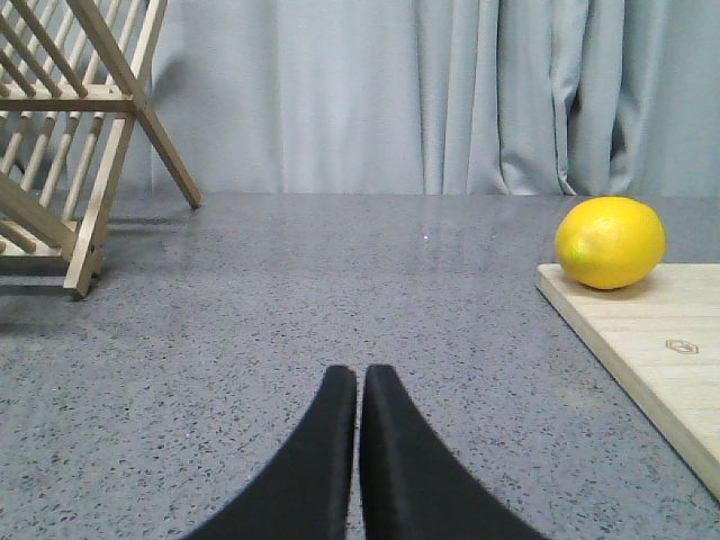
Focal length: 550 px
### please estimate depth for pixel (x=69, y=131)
Maybe 50 cm.

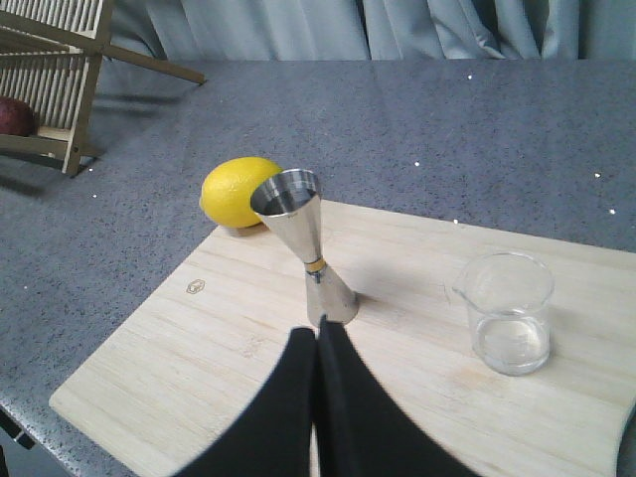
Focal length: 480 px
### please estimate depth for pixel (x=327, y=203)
Maybe 48 cm.

